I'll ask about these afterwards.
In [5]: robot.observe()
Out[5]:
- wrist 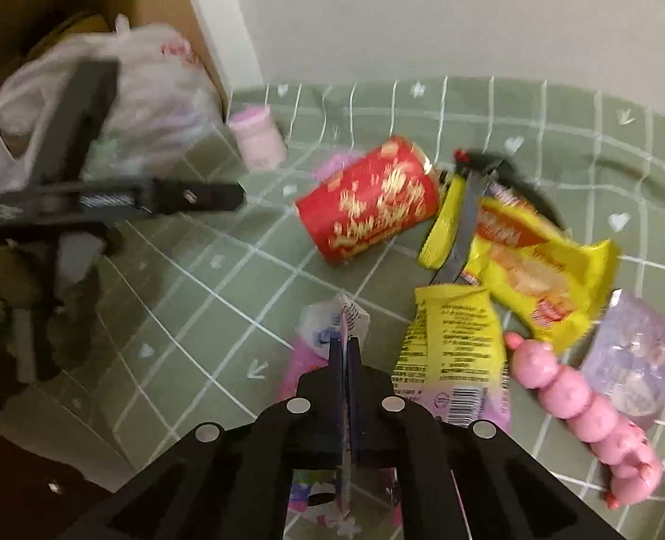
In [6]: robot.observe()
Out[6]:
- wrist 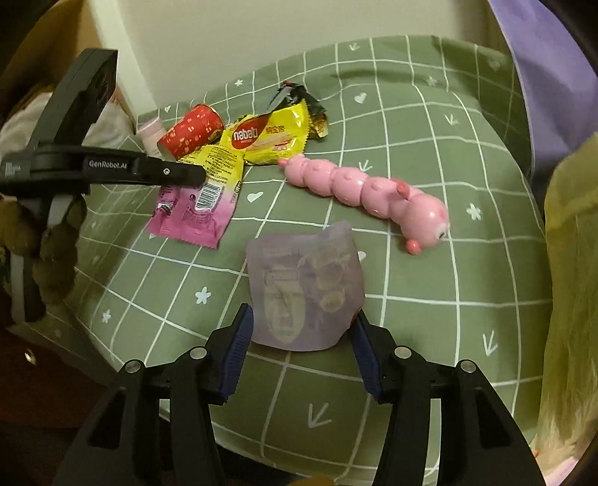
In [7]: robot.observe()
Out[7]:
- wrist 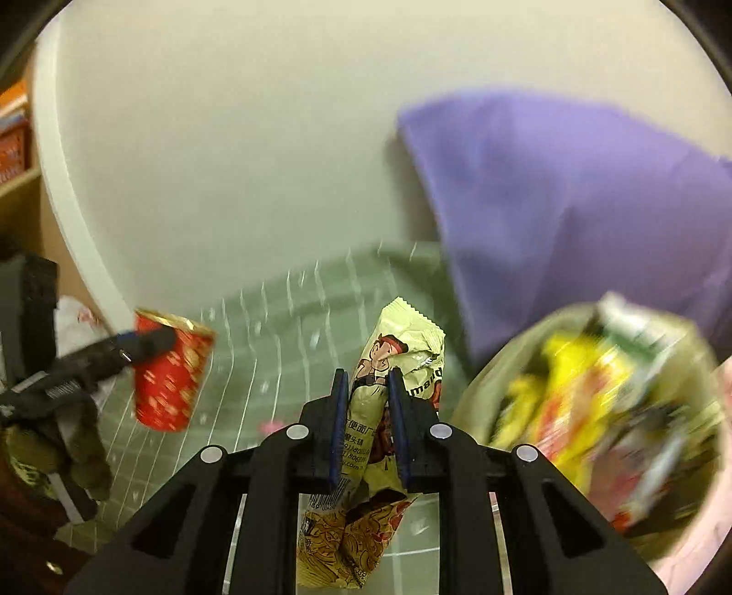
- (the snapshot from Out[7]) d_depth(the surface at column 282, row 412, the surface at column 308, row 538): 24.0cm
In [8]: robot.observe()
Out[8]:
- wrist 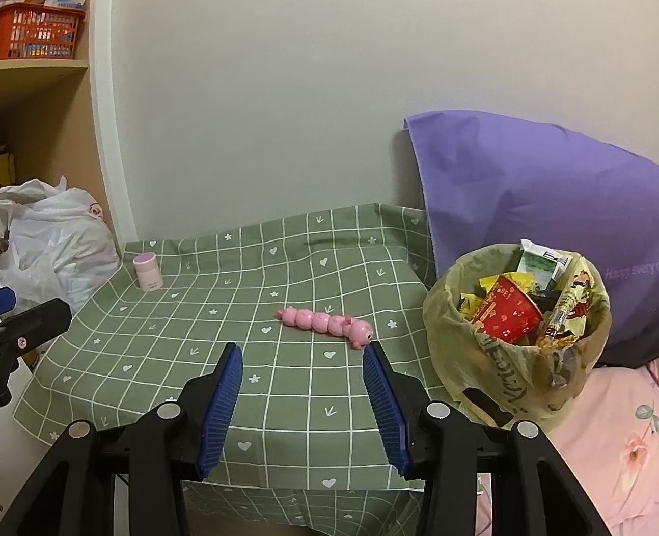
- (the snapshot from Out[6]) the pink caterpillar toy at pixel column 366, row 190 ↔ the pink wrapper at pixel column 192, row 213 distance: 13.2cm
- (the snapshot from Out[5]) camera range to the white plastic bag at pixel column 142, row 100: 20.8cm
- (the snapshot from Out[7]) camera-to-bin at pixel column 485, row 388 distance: 18.1cm
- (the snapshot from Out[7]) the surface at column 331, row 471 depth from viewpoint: 6.4cm
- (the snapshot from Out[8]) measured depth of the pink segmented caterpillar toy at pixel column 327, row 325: 43.8cm
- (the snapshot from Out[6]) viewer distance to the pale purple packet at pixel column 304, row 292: 12.5cm
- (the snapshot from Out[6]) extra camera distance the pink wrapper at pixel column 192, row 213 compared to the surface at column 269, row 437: 7.8cm
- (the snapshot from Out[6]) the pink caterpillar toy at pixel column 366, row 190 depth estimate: 14.7cm
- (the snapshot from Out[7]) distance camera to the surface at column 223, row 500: 5.1cm
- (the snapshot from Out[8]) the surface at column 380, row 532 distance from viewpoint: 35.9cm
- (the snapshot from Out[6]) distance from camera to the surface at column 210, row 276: 15.7cm
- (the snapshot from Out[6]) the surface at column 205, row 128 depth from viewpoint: 25.6cm
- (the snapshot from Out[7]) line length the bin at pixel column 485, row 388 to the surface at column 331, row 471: 15.0cm
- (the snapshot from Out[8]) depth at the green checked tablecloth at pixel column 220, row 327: 45.9cm
